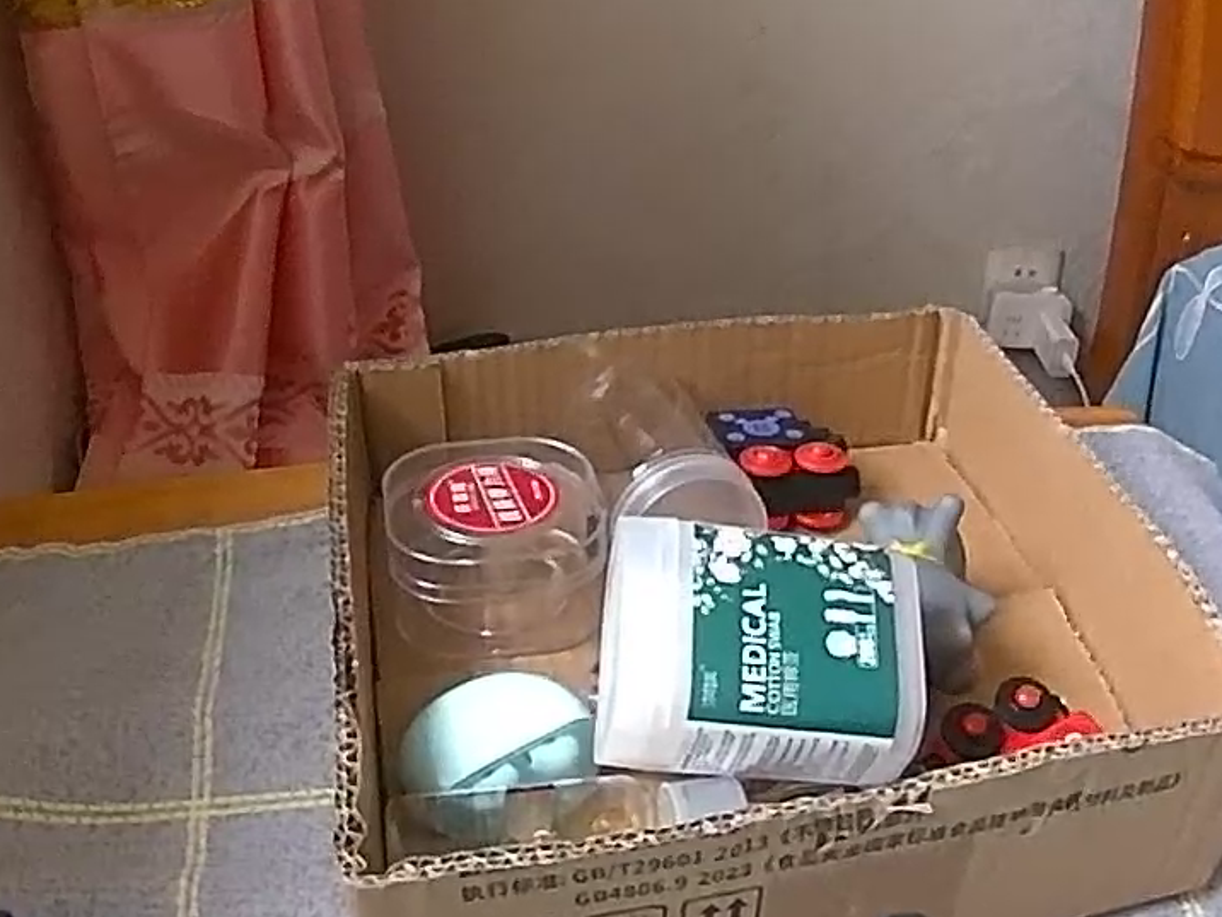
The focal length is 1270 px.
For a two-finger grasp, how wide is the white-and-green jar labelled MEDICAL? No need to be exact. 9cm
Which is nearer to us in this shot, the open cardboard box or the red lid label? the open cardboard box
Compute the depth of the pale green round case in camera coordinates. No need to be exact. 36cm
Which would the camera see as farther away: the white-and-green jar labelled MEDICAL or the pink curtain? the pink curtain
